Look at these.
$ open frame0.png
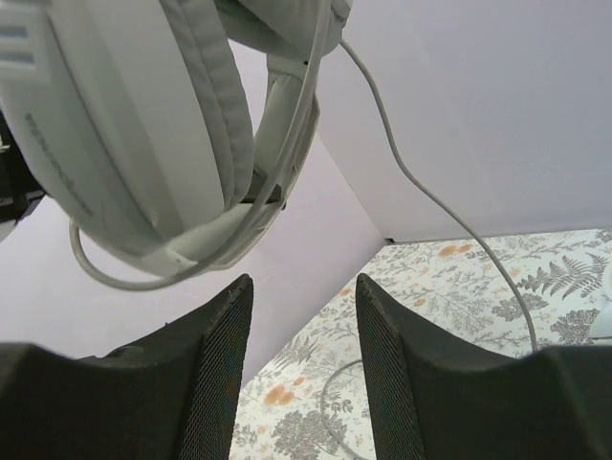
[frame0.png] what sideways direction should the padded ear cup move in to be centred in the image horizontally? right
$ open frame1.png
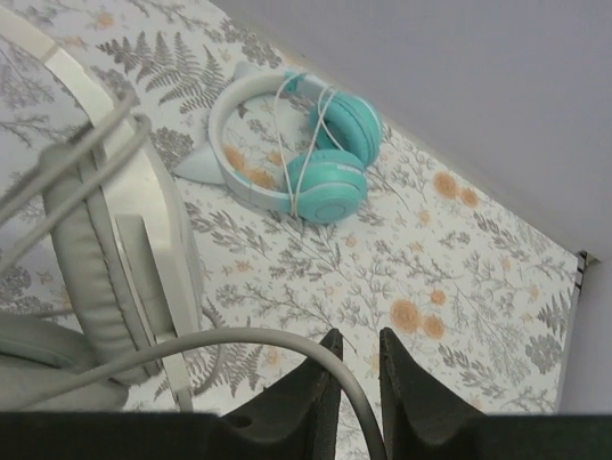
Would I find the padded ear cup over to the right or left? left
